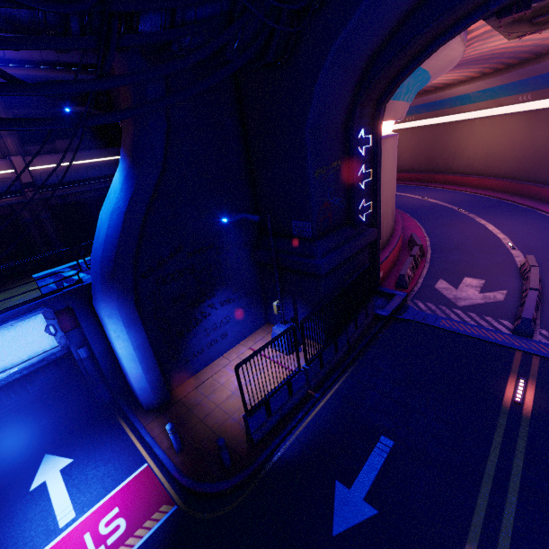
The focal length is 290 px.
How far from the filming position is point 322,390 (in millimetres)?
10079

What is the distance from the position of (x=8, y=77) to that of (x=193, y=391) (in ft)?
32.5

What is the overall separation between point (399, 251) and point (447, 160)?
2767 centimetres

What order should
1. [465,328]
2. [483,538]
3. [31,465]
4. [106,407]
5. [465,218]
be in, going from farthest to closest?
[465,218]
[465,328]
[106,407]
[31,465]
[483,538]

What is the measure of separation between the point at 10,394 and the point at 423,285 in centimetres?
1850

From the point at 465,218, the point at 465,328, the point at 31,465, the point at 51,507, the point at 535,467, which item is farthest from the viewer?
the point at 465,218

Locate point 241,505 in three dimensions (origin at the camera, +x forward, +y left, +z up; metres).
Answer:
(7.33, 0.85, -5.87)

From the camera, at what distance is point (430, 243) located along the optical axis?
21439 mm

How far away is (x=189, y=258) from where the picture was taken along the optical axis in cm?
1045

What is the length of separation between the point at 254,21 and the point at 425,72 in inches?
426

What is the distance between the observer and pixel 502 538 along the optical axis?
20.1 ft

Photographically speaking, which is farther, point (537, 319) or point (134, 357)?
point (537, 319)

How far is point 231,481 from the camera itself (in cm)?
771

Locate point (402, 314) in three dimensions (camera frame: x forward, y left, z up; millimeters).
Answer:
(13596, -6028, -1857)

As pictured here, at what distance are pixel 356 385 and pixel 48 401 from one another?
11.0 meters

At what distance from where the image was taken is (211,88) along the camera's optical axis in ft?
32.3

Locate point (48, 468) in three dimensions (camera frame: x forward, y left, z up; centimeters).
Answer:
(895, 707, -607)

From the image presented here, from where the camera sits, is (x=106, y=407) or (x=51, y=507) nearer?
(x=51, y=507)

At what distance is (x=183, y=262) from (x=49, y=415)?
7332 mm

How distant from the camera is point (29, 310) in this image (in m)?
8.61

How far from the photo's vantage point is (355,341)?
477 inches

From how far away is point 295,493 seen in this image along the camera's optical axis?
7.42m

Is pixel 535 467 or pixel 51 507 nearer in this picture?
pixel 535 467
